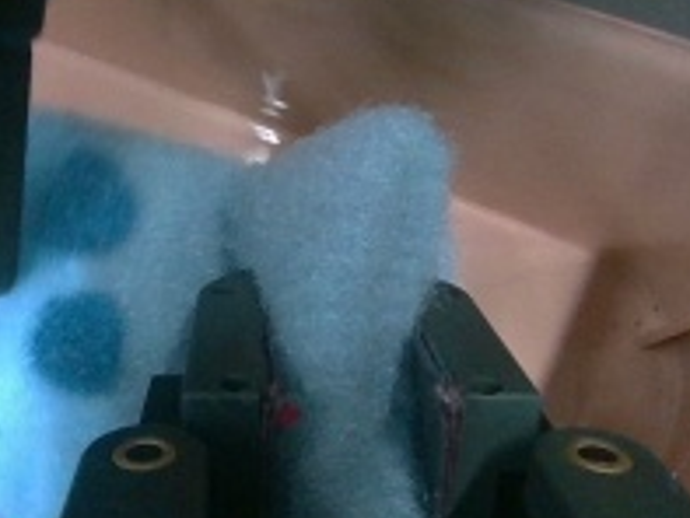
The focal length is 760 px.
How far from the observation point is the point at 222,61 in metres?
0.154

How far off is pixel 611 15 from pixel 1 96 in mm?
64

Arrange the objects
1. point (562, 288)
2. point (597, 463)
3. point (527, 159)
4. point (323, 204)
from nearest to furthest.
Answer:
point (597, 463)
point (323, 204)
point (527, 159)
point (562, 288)

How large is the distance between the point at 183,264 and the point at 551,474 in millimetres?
50

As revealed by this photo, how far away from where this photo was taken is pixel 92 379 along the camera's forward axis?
9.0 cm

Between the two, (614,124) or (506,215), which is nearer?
(614,124)

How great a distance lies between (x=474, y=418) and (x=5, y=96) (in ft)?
0.186

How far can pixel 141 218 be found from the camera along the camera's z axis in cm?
9.2

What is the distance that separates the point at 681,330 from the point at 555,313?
0.022 m

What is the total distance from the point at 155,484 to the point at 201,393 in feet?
0.037

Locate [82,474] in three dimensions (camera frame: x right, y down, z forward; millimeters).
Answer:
(-24, 19, 65)

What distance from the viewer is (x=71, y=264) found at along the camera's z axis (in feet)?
0.289

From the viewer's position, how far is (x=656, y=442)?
0.486 ft

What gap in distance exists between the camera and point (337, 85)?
0.459 feet

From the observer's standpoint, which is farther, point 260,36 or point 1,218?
point 260,36

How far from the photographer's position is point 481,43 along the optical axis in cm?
10.4

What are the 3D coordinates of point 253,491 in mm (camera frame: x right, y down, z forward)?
(-9, 23, 75)

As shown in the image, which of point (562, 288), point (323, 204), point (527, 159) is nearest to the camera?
point (323, 204)

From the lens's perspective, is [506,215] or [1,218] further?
[506,215]

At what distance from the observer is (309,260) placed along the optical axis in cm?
9.1

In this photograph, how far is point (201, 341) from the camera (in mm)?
83

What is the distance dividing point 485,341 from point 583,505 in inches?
0.94

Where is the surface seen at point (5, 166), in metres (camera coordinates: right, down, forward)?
(-0.034, -0.009, 0.074)
